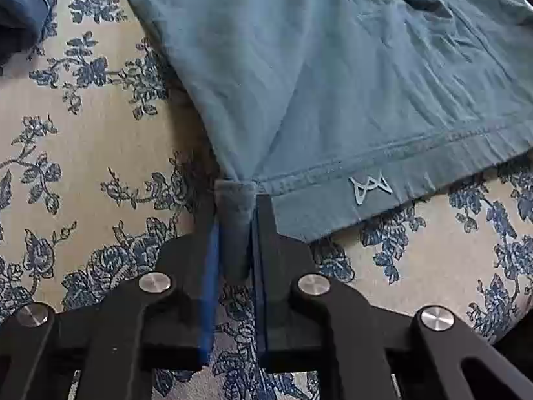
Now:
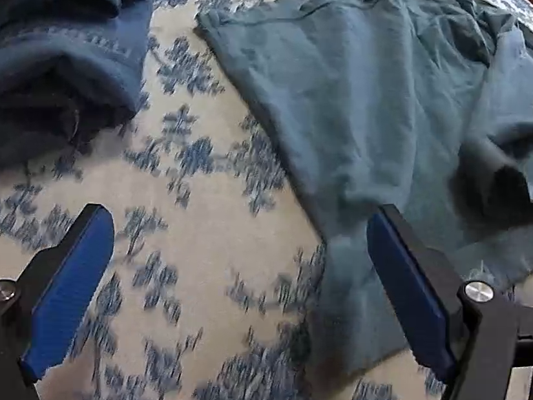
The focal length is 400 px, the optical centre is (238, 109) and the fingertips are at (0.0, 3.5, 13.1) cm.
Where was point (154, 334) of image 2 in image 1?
[34, 226]
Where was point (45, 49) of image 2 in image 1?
out of view
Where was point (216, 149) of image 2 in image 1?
[110, 66]
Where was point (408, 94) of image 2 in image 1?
[310, 19]
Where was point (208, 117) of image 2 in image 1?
[108, 41]
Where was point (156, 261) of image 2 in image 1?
[43, 161]
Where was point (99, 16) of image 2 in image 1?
out of view
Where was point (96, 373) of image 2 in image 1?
out of view
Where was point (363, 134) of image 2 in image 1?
[255, 52]
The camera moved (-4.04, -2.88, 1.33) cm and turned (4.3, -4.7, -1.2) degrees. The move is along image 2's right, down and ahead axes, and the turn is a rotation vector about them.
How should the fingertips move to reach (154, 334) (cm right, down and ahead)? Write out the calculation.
In image 1: (34, 226)
Lens distortion: too large to triangulate
Estimated depth ≈ 13.2 cm
Right of the camera ≈ -3.2 cm
Down from the camera ≈ 8.5 cm
From the fingertips = (right, down, depth) - fingertips = (-3.2, 8.5, 13.2) - (0.0, 3.5, 13.1) = (-3.2, 5.0, 0.1) cm
Between the fingers? no
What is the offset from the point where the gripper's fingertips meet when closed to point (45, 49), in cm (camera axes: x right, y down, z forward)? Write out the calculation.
In image 1: out of view, so can't triangulate
Estimated depth ≈ 15.7 cm
Right of the camera ≈ -8.3 cm
Down from the camera ≈ -2.6 cm
From the fingertips = (right, down, depth) - fingertips = (-8.3, -2.6, 15.7) - (0.0, 3.5, 13.1) = (-8.3, -6.1, 2.6) cm
Between the fingers? no
